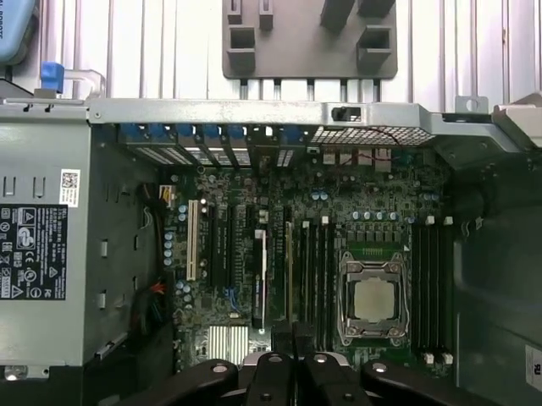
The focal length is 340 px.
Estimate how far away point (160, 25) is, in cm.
39.9
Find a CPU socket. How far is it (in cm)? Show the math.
Position in the image: (371, 287)
Endpoints: (373, 261), (373, 337)
Size in pixels = 337 - 261 = 76 px
Actual size: about 8.3 cm
Depth = focal length * actual size / size in pixels = 340 * 8.3 / 76 = 37.1 cm
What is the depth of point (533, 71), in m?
0.403
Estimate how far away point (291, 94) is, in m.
0.398
